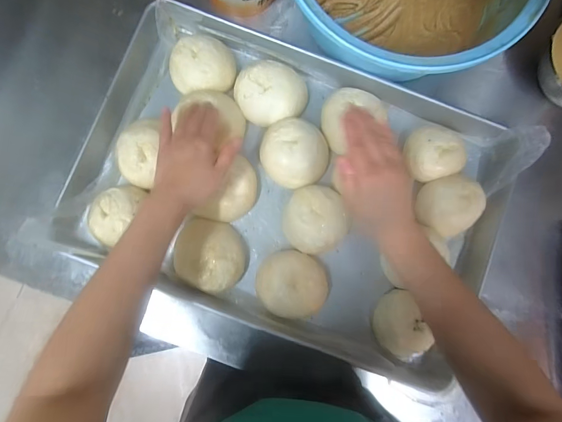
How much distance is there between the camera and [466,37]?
1.683 ft

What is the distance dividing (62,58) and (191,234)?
486 millimetres

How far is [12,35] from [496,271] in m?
0.899

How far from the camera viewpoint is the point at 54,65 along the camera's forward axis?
66.3cm

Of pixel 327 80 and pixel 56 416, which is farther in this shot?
pixel 327 80

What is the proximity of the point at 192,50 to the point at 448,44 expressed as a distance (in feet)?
1.283

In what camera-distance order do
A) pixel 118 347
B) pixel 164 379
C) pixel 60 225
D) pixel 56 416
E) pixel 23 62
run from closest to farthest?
pixel 56 416 → pixel 118 347 → pixel 60 225 → pixel 23 62 → pixel 164 379

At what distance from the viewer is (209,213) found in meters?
0.480

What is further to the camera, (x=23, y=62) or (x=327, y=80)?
(x=23, y=62)

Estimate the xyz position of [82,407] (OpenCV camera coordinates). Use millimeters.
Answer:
(-166, 164, 284)

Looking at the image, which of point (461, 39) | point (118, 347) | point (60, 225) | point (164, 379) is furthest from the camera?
point (164, 379)

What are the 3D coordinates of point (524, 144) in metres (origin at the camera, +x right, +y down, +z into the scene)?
(0.358, -0.098, 0.484)

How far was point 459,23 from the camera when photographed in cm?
51.8

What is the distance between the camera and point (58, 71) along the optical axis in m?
0.673

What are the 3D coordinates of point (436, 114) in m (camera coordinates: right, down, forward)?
(0.277, -0.172, 0.585)

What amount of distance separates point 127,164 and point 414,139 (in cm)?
42.6

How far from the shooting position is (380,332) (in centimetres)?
48.0

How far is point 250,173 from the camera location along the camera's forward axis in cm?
49.1

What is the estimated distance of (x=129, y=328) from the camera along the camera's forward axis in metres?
0.344

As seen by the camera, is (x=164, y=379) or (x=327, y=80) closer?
(x=327, y=80)

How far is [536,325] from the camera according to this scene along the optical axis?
0.515m

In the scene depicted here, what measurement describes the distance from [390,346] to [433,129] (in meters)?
0.328

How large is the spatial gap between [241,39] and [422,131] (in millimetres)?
312
